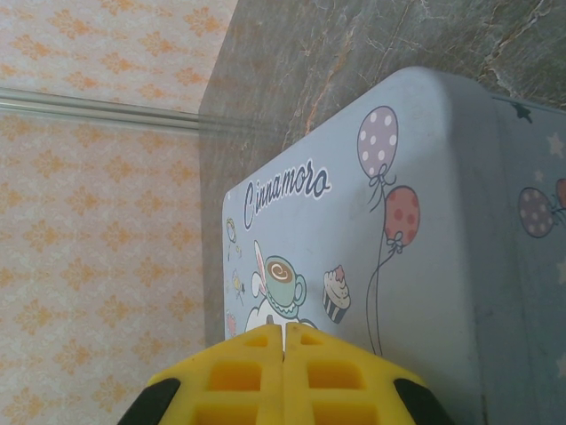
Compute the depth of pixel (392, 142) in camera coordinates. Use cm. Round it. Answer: approx. 8 centimeters
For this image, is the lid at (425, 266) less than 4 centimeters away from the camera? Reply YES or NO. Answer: NO
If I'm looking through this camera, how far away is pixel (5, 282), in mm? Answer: approx. 597 millimeters
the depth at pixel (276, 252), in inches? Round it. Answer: approx. 5 inches
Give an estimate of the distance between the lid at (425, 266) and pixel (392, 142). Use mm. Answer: approx. 29 millimeters
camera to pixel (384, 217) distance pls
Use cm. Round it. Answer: approx. 8 centimeters
